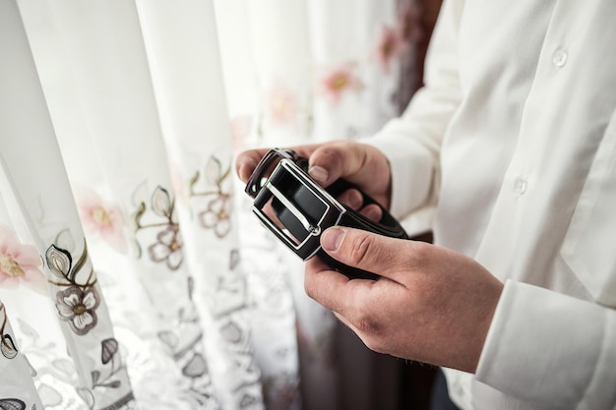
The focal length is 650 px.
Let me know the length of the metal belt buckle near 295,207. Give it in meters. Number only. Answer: 0.060
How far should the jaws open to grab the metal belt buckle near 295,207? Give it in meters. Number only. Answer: 0.042
